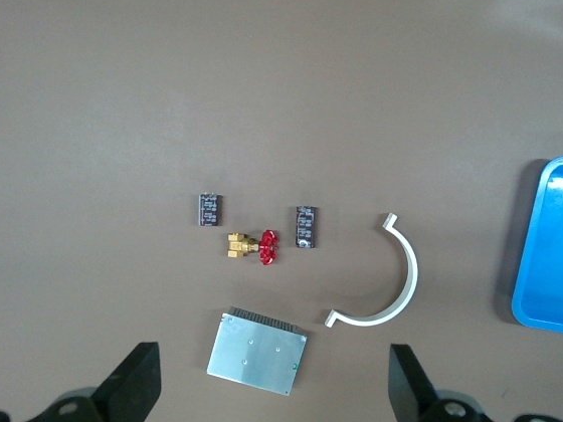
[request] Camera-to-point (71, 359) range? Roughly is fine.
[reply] 626 millimeters
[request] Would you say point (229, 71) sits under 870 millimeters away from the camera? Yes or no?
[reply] yes
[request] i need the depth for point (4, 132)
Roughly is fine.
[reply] 606 millimeters
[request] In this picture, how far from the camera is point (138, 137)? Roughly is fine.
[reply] 601 millimeters
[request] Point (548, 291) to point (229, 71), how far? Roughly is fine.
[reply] 603 millimeters
